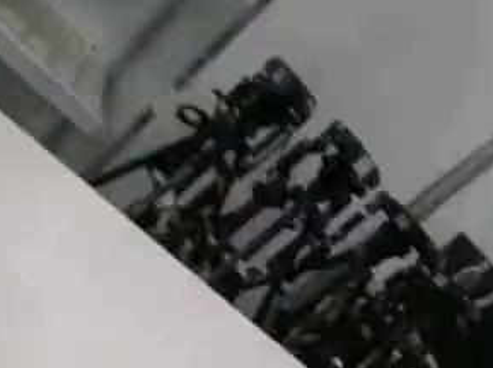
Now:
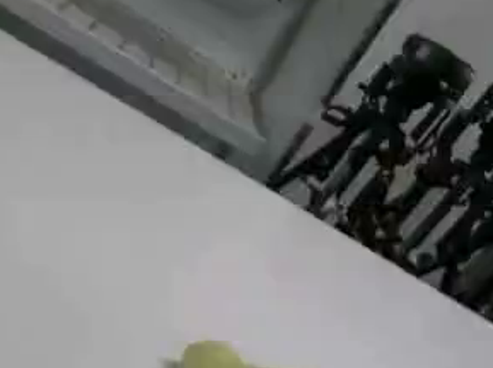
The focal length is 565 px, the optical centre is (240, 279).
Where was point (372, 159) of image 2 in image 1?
[212, 167]
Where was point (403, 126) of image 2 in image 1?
[249, 141]
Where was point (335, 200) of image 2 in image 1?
[173, 197]
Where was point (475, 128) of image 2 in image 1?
[316, 159]
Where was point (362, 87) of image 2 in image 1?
[217, 94]
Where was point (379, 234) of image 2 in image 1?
[210, 241]
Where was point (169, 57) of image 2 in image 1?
[21, 9]
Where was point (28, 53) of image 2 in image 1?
out of view
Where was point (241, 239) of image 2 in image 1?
[5, 212]
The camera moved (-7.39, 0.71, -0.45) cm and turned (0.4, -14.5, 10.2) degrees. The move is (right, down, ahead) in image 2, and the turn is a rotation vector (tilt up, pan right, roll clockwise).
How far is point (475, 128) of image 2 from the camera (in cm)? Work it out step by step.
Match in image 1: (316, 159)
Lens distortion: small
Corrected for the turn = (316, 159) rotated by (-0.4, 14.5, -10.2) degrees = (445, 130)
Shift in x = 445 - 475 = -30 px
Pixels from centre = 445 - 240 = 205 px
Depth = (focal length * move right - pixels from centre * move ahead) / shift = (565 * (-7.39) - 205 * (-0.45)) / (-30) = (-4175.35 - (-92.25)) / (-30) = -4083.1 / (-30) = 136.1 cm
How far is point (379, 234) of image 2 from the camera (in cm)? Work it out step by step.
Match in image 1: (210, 241)
Lens distortion: small
Corrected for the turn = (210, 241) rotated by (-0.4, 14.5, -10.2) degrees = (348, 237)
Shift in x = 348 - 379 = -31 px
Pixels from centre = 348 - 240 = 108 px
Depth = (focal length * move right - pixels from centre * move ahead) / shift = (565 * (-7.39) - 108 * (-0.45)) / (-31) = (-4175.35 - (-48.6)) / (-31) = -4126.75 / (-31) = 133.1 cm
